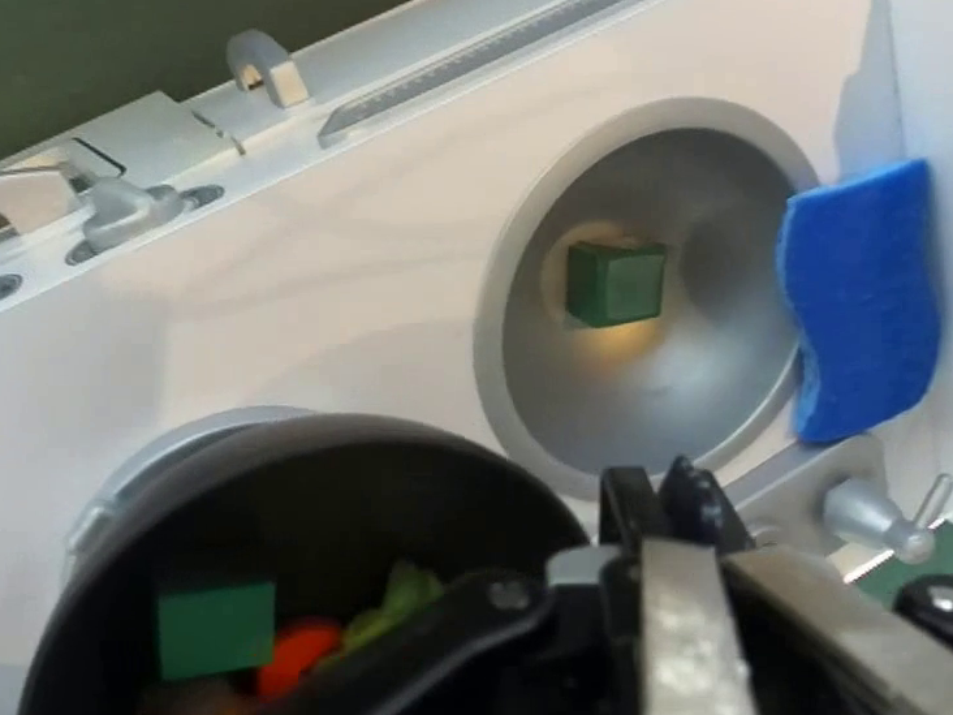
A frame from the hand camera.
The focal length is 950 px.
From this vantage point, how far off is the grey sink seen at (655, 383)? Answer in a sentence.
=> The grey sink seen at (655, 383) appears at a camera distance of 43.4 centimeters.
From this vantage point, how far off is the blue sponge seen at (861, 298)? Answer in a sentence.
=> The blue sponge seen at (861, 298) appears at a camera distance of 38.8 centimeters.
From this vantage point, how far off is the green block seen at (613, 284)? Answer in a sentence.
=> The green block seen at (613, 284) appears at a camera distance of 40.8 centimeters.
